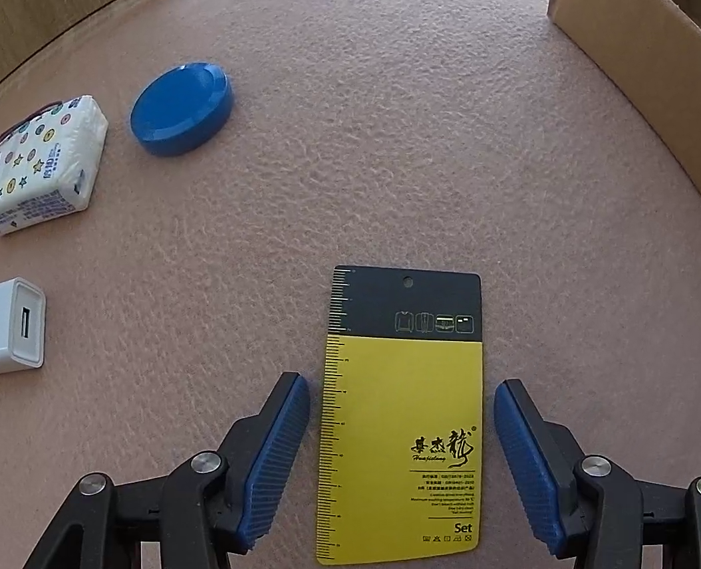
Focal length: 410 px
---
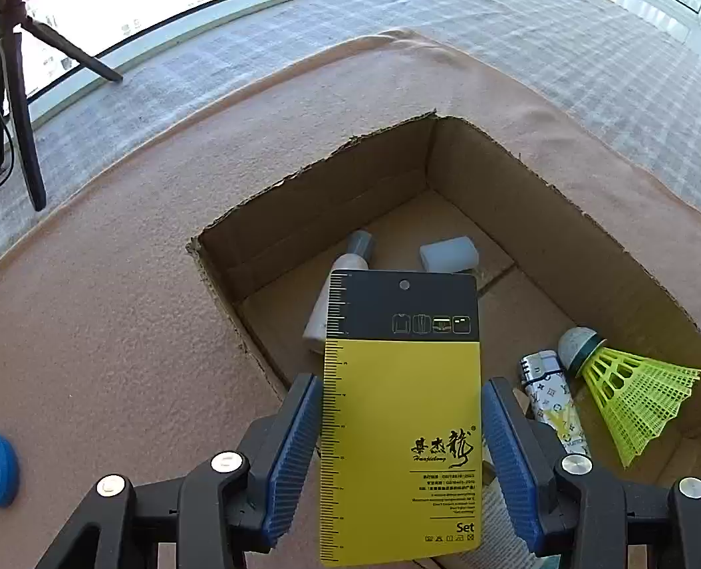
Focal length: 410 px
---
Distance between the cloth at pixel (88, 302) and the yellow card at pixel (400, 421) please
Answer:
22.7 cm.
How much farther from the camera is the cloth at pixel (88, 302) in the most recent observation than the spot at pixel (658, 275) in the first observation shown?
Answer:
10.8 cm.
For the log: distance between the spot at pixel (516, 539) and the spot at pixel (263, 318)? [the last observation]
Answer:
17.0 cm.
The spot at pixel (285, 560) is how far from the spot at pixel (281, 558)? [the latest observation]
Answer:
0.2 cm.
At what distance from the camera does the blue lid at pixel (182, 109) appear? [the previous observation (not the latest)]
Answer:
15.7 cm.
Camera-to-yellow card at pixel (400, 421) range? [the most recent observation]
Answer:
11.8 cm.
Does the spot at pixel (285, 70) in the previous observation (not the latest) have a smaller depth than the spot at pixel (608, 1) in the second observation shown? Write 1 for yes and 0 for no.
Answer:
1
